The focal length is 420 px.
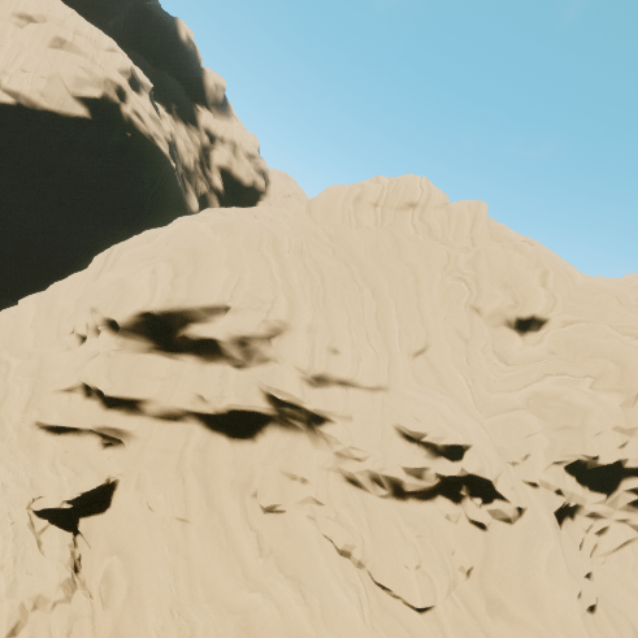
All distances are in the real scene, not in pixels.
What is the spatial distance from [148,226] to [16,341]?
38.7 metres

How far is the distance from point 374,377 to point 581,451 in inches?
410

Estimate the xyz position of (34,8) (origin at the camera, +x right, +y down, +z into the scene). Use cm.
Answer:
(-3310, -3609, 4913)

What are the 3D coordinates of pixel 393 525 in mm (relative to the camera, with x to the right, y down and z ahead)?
(3533, 9877, 19673)

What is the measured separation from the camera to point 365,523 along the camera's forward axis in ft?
64.4

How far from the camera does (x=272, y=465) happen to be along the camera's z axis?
21228 mm

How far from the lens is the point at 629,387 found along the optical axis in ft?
68.2

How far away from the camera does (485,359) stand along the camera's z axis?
25988 mm

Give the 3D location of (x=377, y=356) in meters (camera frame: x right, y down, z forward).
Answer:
(3.20, 2.07, 22.79)

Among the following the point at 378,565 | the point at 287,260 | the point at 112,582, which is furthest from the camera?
the point at 287,260

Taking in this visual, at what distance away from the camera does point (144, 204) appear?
201 feet

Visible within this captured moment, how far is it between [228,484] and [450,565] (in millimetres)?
11263

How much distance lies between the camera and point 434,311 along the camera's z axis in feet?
89.2

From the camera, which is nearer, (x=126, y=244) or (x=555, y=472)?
(x=555, y=472)

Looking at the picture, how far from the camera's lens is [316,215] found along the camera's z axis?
3277 centimetres

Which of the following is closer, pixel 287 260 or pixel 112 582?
pixel 112 582

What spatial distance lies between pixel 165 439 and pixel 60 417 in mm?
6322

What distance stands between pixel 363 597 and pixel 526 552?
7.84 metres

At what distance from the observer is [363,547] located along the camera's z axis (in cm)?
1888

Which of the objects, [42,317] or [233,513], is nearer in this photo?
[233,513]

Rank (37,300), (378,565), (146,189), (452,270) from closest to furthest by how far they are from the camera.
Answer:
(378,565) < (452,270) < (37,300) < (146,189)

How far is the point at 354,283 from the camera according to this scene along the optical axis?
84.4ft

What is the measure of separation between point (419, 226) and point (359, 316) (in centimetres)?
1290
